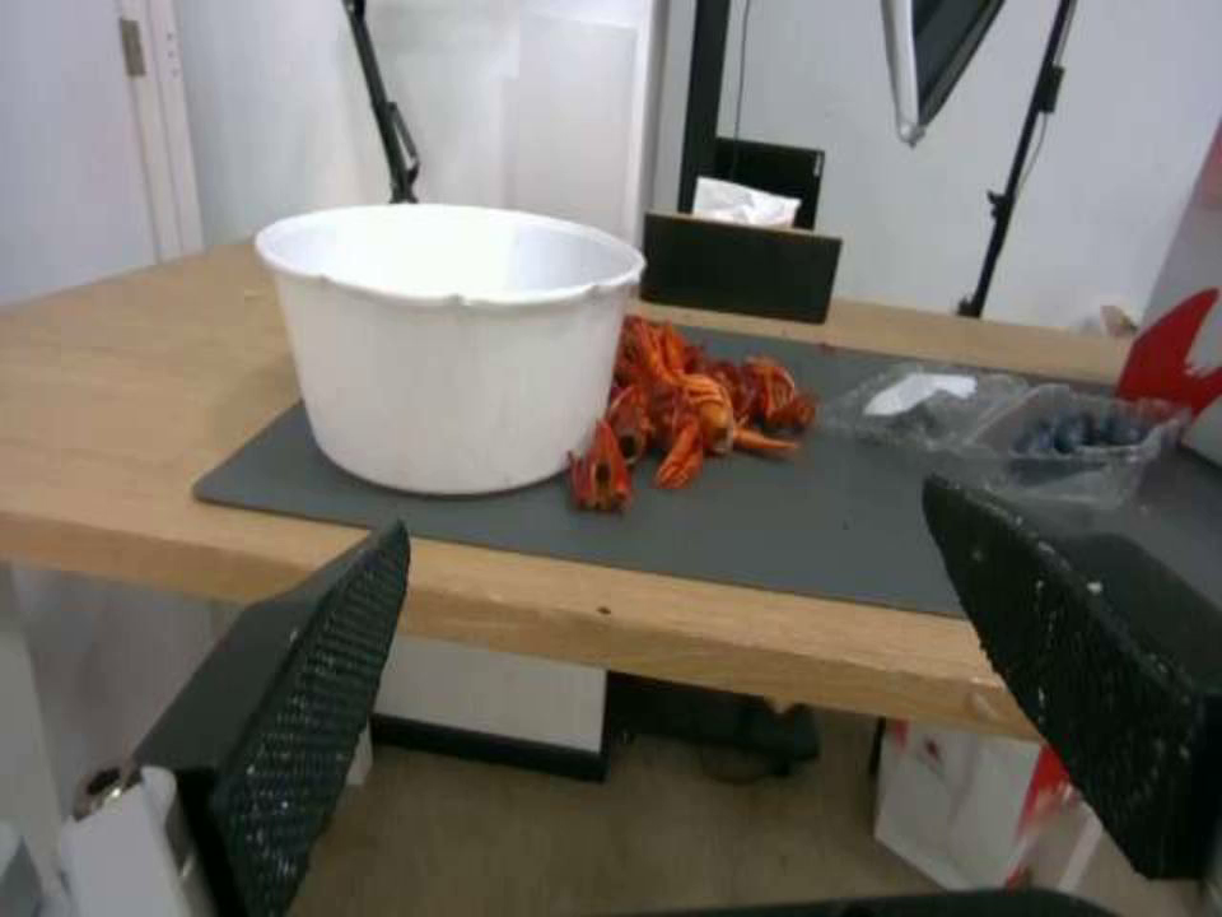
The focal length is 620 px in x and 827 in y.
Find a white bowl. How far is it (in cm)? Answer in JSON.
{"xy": [456, 329], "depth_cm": 29.2}
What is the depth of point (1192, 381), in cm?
50.8
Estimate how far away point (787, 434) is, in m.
0.463
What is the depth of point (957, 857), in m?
1.068
